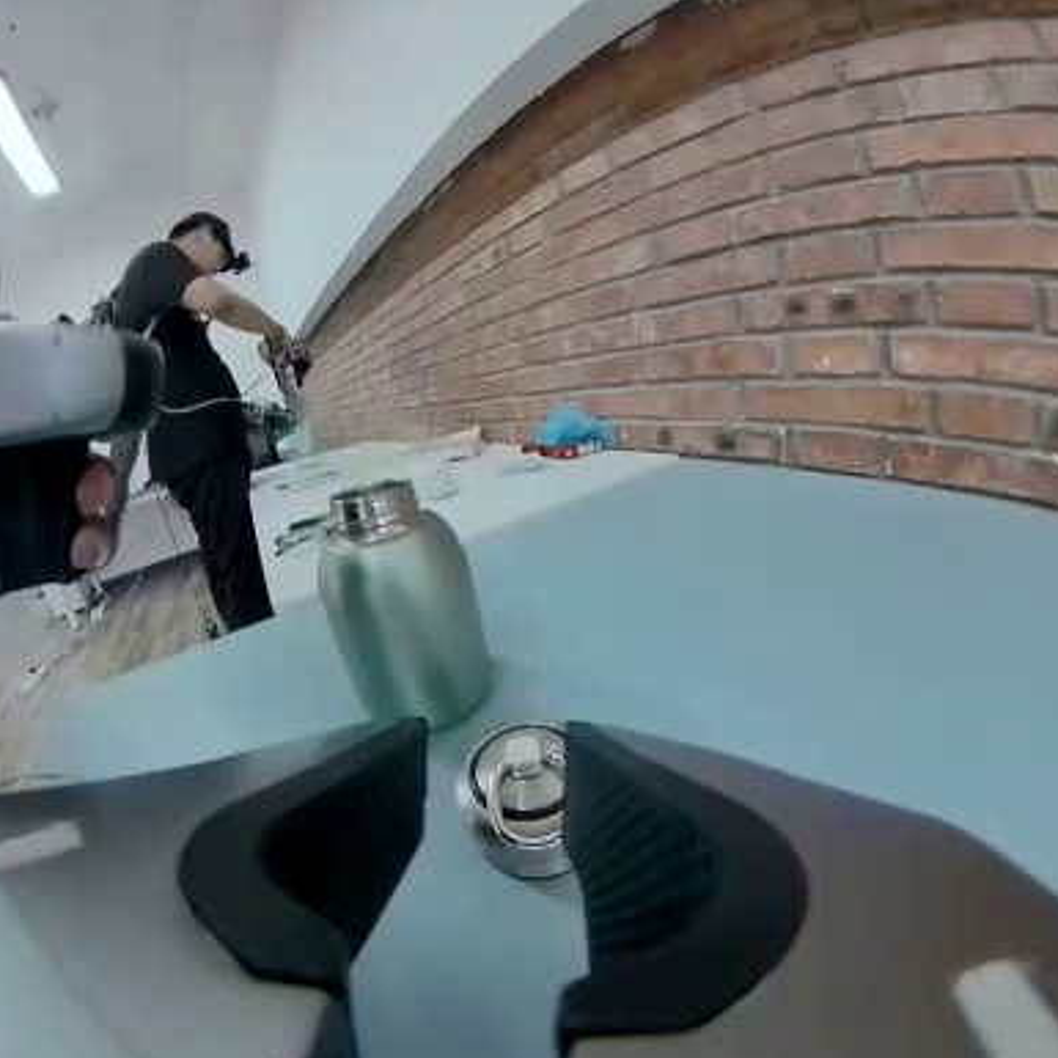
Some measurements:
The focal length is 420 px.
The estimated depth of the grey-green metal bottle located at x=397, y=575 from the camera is 17.0 centimetres.
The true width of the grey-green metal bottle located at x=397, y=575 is 6.7 centimetres.
